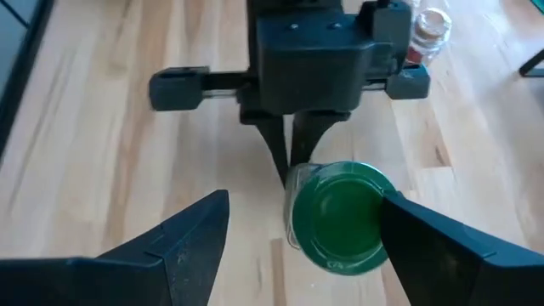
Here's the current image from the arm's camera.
Q1. What's the sideways correction so the jaws line up with the green lid? Measure in mm.
A1. It's 11 millimeters right.

Q2. Which horizontal and vertical shift centers the end effector on the spice jar at <431, 28>? Measure in mm.
A2. Move 126 millimeters right and 75 millimeters up to align with the spice jar at <431, 28>.

Q3. I'd like to know the vertical offset, gripper frame, from my fingers' line to the green lid. Measure in mm.
A3. Shift 2 millimeters down to line up.

Q4. How far ahead of the fingertips, along the approach axis, is the spice jar at <431, 28>? Measure in mm.
A4. The spice jar at <431, 28> is 171 millimeters ahead.

